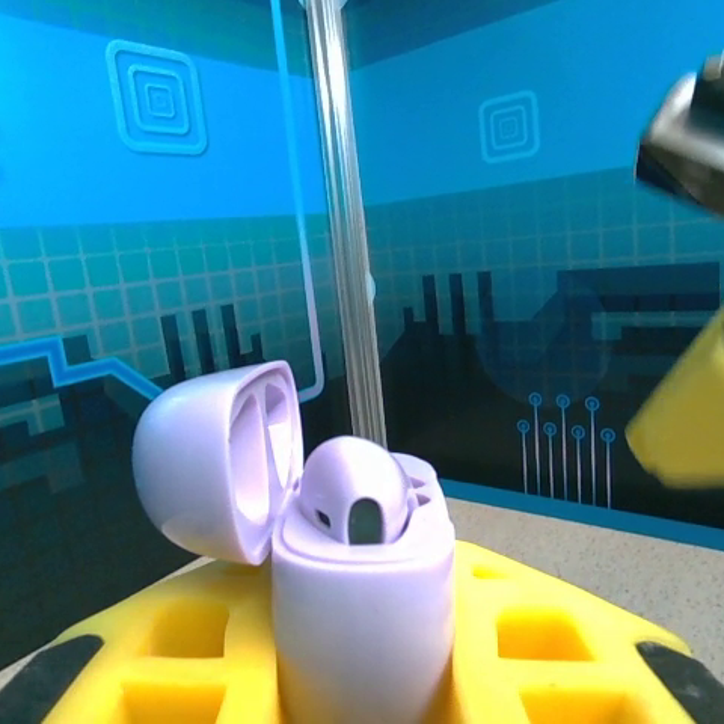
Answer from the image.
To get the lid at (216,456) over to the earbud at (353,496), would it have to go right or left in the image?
right
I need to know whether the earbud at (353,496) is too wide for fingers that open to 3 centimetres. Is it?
no
